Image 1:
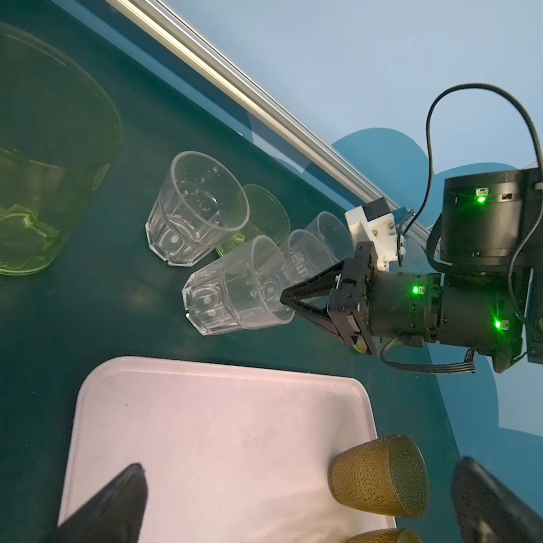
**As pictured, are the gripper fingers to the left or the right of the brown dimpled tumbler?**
Left

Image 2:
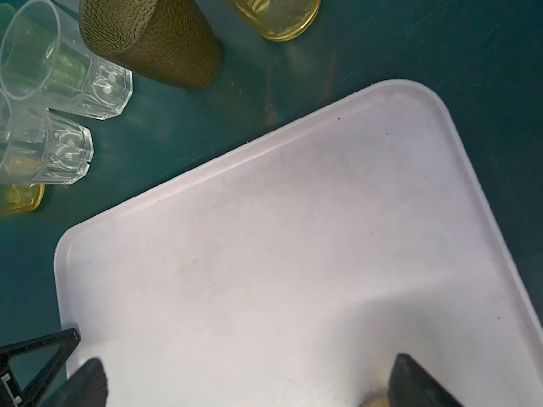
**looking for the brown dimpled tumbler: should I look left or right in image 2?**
Left

